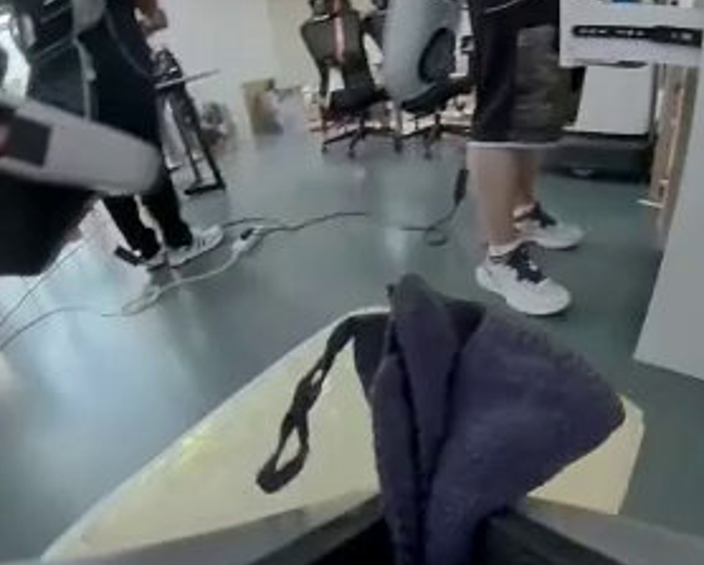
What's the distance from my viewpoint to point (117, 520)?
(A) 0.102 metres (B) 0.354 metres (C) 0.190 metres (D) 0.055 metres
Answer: (C)
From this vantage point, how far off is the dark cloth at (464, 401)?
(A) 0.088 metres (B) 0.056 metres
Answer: (A)
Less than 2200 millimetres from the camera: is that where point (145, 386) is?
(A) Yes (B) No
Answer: (A)
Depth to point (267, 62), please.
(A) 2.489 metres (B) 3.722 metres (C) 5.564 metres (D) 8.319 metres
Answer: (C)
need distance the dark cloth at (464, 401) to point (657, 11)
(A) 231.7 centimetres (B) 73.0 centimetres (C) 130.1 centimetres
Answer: (B)
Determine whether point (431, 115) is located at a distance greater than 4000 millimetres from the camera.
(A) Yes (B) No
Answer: (B)
